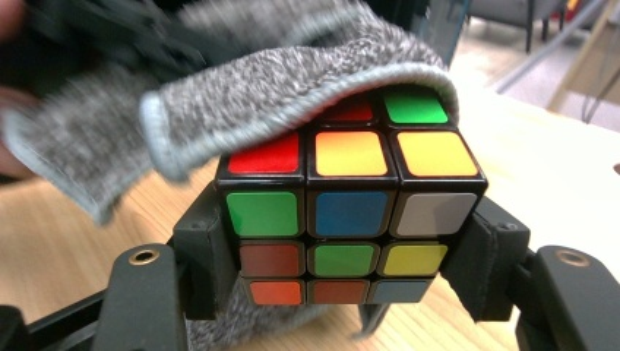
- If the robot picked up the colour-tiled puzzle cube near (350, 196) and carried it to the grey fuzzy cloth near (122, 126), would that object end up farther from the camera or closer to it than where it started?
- farther
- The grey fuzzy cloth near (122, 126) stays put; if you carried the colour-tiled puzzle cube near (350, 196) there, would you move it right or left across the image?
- left
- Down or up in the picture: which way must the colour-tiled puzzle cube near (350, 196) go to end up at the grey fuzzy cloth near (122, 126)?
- up
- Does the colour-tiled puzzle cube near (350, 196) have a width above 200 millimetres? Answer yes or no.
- no
